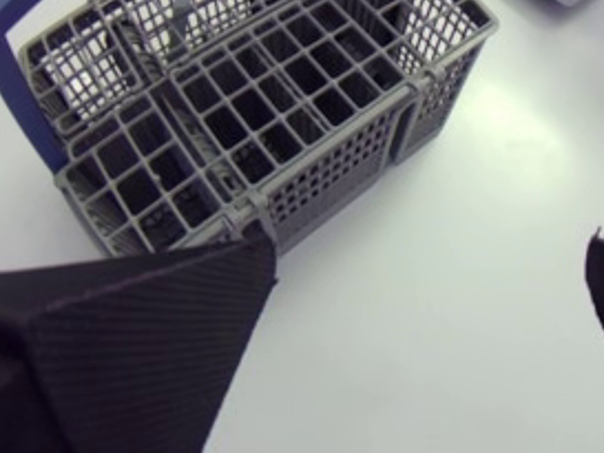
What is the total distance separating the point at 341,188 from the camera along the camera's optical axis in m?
0.28

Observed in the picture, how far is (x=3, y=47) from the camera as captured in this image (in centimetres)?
13.7

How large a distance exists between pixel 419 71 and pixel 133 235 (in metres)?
0.14

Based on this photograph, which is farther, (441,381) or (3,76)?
(441,381)

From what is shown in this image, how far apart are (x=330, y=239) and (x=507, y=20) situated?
0.24 metres

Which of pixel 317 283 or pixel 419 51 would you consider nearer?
pixel 419 51

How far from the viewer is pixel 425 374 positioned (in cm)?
29.2

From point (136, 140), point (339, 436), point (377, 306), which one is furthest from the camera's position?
point (377, 306)

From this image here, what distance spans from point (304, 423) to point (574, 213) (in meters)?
0.23

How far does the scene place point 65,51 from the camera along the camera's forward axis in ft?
0.73

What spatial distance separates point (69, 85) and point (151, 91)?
0.04 m

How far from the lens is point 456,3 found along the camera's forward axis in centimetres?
22.5

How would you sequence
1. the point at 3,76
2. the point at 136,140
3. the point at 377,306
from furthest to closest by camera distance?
the point at 377,306 > the point at 136,140 > the point at 3,76

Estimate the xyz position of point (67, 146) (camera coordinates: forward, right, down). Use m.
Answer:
(0.205, -0.106, -0.029)

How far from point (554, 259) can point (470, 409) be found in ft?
0.38

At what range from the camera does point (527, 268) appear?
1.005ft

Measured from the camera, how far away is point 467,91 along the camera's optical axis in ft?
1.13

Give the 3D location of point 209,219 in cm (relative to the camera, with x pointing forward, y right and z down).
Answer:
(19.6, -3.7, -0.2)

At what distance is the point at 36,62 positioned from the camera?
0.755 ft

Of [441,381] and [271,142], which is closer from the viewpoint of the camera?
[271,142]

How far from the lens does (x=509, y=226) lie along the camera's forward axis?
31.5cm

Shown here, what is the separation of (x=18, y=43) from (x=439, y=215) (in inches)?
14.91

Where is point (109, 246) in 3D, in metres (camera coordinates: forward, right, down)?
(0.194, -0.078, 0.011)
